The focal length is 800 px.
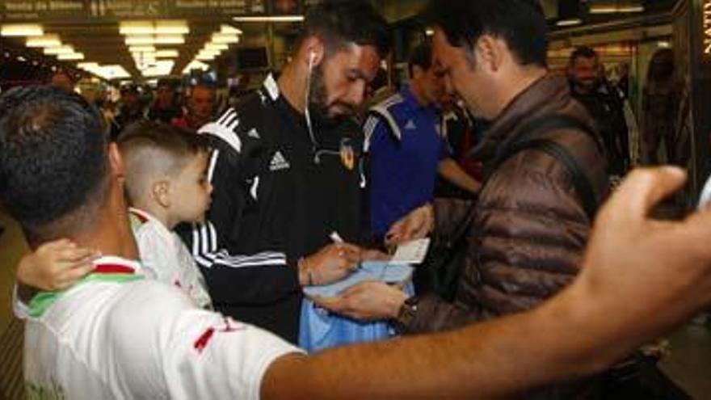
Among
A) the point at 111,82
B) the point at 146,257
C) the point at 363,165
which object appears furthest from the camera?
the point at 111,82

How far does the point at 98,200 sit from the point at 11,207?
0.50 feet

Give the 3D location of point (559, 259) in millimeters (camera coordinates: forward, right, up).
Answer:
(1727, 438, -128)

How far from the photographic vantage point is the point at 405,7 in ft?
59.0

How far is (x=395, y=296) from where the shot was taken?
7.16ft

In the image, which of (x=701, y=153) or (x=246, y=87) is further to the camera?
(x=246, y=87)

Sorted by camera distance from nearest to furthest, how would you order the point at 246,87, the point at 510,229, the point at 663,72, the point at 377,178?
the point at 510,229, the point at 377,178, the point at 663,72, the point at 246,87

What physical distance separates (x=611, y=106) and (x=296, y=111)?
15.6 feet

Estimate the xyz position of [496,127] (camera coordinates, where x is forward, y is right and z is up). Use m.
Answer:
(1.96, 0.34, 0.18)

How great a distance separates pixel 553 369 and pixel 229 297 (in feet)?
6.52

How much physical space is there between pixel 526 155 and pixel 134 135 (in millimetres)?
1380

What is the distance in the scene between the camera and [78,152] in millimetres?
1292

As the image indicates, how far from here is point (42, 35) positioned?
2228cm

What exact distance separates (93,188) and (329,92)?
156 centimetres

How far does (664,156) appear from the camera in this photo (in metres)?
10.3

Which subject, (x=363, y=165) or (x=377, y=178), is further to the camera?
(x=377, y=178)

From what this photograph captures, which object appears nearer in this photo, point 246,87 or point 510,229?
point 510,229

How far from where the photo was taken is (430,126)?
4.88 m

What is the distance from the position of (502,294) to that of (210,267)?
3.59 feet

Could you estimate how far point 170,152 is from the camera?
2.54 m

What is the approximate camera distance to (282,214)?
2631mm

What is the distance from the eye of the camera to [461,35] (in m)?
2.09

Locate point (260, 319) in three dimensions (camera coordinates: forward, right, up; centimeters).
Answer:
(265, -31, -39)
